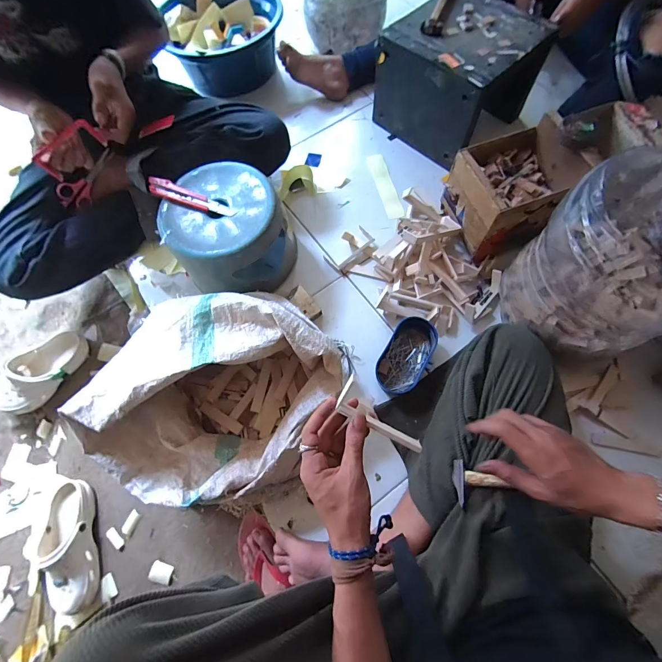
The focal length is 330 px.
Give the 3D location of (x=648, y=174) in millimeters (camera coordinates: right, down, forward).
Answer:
(464, -229, 476)

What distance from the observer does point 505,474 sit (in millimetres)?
388

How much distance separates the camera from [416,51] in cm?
66.4

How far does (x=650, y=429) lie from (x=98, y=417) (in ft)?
3.265

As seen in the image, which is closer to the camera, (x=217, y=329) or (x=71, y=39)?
(x=217, y=329)

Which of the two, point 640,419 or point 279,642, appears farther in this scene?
point 640,419

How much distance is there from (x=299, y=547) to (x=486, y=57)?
965 mm

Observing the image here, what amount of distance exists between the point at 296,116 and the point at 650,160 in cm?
80.6

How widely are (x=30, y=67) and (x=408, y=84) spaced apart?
2.502 ft

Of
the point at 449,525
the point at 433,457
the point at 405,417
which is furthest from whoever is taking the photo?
the point at 405,417

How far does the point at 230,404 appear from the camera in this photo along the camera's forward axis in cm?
65.3

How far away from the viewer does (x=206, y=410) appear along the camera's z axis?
65.8 centimetres

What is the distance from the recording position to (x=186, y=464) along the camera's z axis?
611 mm

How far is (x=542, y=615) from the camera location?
1.220ft

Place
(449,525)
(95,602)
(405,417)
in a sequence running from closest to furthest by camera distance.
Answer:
(449,525) < (405,417) < (95,602)

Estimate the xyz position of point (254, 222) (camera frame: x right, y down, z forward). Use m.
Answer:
(-0.141, -0.199, 0.608)

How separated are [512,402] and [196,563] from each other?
2.254ft

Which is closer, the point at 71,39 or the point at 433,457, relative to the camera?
the point at 433,457

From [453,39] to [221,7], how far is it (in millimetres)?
689

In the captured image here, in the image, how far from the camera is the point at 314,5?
0.865 meters

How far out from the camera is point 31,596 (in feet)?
2.319

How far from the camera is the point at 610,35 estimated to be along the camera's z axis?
0.699 metres

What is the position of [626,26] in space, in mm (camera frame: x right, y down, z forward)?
(632, -651, 690)
